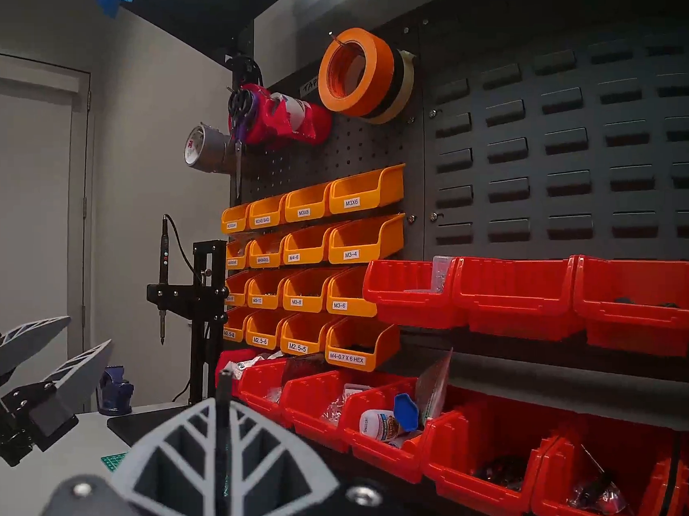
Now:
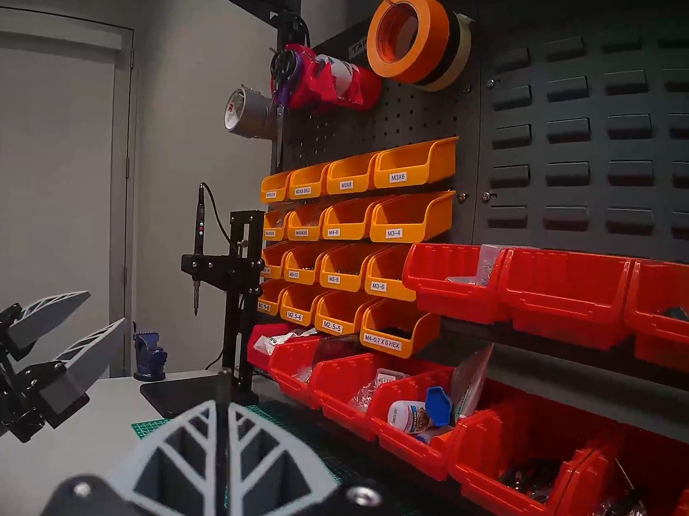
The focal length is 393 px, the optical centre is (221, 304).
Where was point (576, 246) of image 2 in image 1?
[521, 255]
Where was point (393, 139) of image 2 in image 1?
[344, 169]
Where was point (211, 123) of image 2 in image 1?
[169, 160]
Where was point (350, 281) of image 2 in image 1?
[313, 302]
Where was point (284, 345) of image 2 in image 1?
[252, 369]
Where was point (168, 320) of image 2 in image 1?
[134, 352]
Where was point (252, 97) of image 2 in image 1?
[211, 134]
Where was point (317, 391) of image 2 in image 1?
[289, 408]
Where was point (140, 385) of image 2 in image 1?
[107, 419]
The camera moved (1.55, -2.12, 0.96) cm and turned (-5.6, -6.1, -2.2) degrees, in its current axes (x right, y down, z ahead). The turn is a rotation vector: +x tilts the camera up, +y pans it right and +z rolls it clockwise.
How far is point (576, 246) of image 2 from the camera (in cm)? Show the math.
Match in image 1: (521, 255)
Lens distortion: too large to triangulate
Depth by eye ≈ 38.0 cm
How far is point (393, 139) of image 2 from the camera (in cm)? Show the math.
Match in image 1: (344, 169)
Lens distortion: too large to triangulate
Depth by eye ≈ 60.4 cm
